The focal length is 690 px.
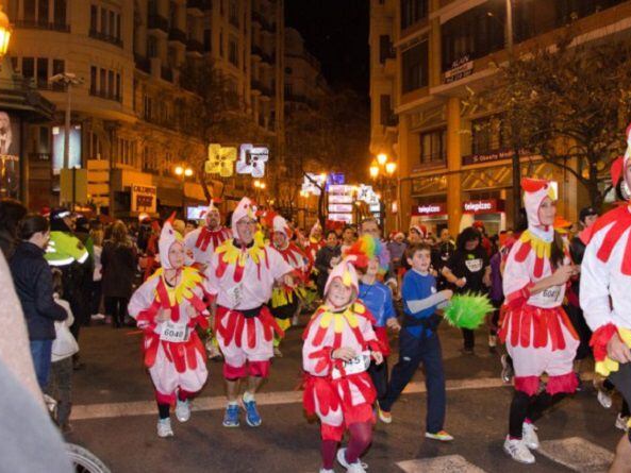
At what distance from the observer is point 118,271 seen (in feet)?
43.3

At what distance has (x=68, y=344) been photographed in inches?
241

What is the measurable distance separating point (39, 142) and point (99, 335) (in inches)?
1069

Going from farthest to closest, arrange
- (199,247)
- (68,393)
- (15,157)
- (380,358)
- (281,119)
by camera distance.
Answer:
(281,119) → (15,157) → (199,247) → (68,393) → (380,358)

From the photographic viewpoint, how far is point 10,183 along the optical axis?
44.7ft

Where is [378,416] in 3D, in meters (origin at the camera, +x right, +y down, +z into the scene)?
(0.63, 1.81, 6.90)

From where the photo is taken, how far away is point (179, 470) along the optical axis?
17.9ft

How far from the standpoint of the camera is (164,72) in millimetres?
46464

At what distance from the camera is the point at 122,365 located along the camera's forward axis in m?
9.68

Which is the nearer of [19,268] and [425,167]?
[19,268]

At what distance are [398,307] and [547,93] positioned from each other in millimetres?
5775

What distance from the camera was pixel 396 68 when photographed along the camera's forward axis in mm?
39861

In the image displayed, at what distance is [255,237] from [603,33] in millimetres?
18952

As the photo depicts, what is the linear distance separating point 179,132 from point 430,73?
19624 mm

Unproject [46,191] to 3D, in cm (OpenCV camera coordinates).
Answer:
(-1423, -236, 3666)

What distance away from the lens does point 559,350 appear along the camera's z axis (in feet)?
18.4

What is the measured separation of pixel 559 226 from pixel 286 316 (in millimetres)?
4845

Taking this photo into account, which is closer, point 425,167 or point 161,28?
point 425,167

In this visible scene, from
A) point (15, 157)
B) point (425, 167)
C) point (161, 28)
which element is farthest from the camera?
point (161, 28)

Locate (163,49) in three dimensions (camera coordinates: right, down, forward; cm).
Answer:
(-1034, -1273, 4691)

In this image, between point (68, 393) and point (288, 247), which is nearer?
point (68, 393)

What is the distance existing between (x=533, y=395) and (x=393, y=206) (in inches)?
1299

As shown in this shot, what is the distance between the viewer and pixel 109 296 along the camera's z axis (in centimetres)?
1332
